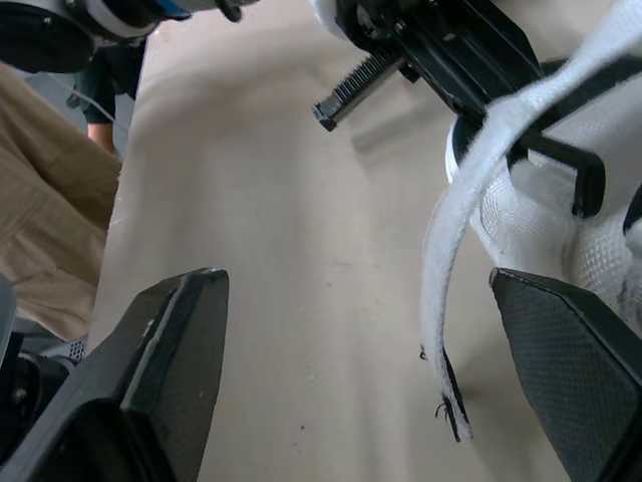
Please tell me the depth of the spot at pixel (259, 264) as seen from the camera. Its depth is about 171mm.
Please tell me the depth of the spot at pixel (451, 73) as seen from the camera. Its depth is about 134mm.
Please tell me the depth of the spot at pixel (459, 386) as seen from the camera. Its depth is about 116mm.
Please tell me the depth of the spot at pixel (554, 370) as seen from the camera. Its depth is about 76mm.
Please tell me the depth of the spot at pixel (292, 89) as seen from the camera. Its depth is about 241mm.
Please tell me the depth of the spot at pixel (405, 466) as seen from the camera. Its depth is about 108mm.
